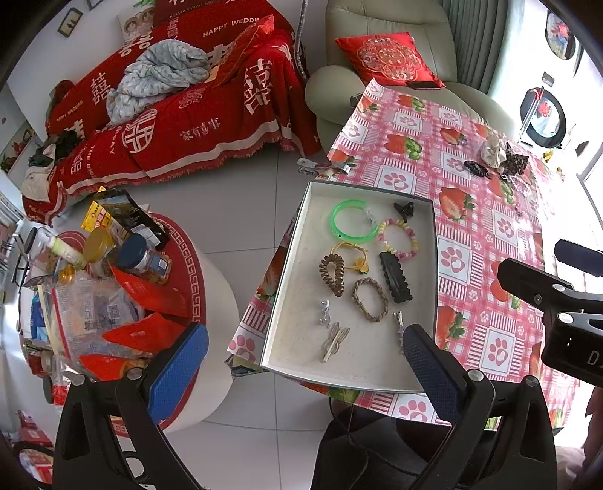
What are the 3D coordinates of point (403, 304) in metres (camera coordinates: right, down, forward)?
(0.140, 0.066, 0.301)

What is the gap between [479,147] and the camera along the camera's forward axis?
43.6 centimetres

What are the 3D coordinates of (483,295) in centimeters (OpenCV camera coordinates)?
(29.4, 6.2, 29.3)

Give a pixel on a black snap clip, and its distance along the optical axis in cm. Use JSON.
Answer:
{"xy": [395, 277], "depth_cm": 31.3}

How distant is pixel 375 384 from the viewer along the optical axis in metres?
0.260

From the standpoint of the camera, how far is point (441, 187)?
0.386 metres

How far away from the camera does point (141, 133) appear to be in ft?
2.897

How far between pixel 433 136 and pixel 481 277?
368 millimetres

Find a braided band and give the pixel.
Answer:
(370, 300)

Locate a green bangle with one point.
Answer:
(354, 224)

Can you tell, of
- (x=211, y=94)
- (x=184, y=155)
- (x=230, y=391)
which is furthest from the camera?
(x=184, y=155)

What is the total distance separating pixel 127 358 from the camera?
0.384 metres

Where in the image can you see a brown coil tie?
(332, 275)

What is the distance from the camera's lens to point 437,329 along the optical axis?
285 millimetres

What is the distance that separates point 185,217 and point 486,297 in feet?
4.110

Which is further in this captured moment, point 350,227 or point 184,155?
point 184,155

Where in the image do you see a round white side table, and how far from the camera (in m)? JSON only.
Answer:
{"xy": [211, 302], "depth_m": 0.579}

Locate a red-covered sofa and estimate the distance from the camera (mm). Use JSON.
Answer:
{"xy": [189, 113], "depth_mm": 862}

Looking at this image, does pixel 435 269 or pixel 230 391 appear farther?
pixel 230 391

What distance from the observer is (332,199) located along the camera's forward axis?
0.381 m

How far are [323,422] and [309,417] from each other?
5.9cm

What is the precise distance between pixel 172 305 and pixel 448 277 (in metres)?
0.564

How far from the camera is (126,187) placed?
1250mm
